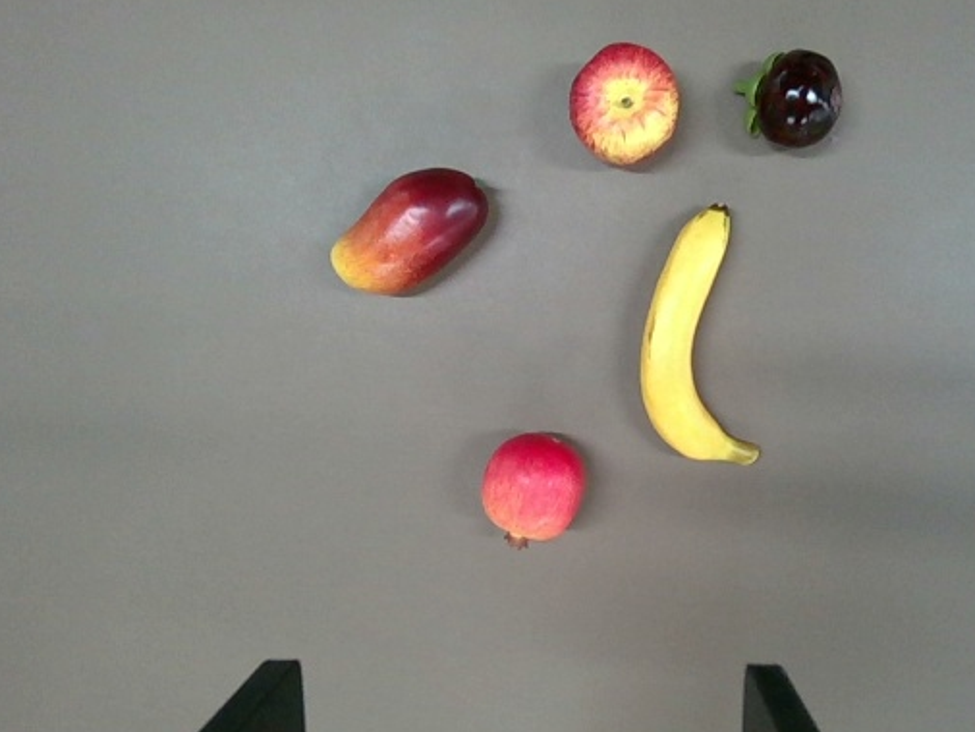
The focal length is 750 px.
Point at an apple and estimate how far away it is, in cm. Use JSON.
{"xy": [626, 93], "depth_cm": 48.1}
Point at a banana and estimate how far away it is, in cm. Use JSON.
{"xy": [682, 420], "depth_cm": 54.9}
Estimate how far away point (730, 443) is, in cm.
56.4
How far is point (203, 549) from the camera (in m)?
0.639
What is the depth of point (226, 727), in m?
0.121
